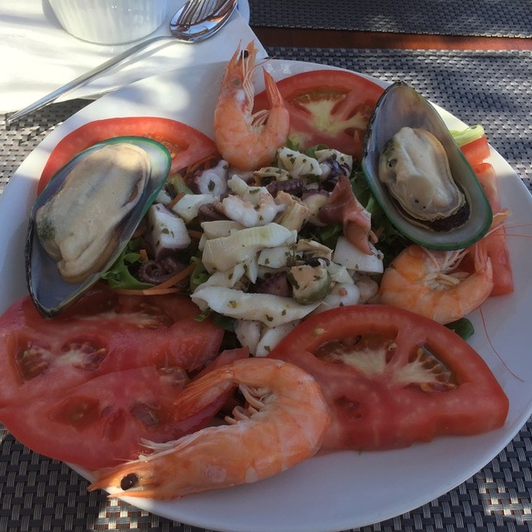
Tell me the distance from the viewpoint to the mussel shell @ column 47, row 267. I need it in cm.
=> That's 38.1 centimeters.
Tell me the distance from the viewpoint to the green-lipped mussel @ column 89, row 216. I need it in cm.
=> That's 38.6 centimeters.
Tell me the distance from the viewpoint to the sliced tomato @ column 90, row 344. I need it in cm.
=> That's 36.9 centimeters.
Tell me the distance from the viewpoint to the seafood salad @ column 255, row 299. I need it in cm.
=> That's 37.4 centimeters.
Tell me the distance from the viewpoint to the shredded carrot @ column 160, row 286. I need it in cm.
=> That's 38.8 centimeters.
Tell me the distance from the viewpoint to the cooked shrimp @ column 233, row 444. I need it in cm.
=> That's 32.1 centimeters.
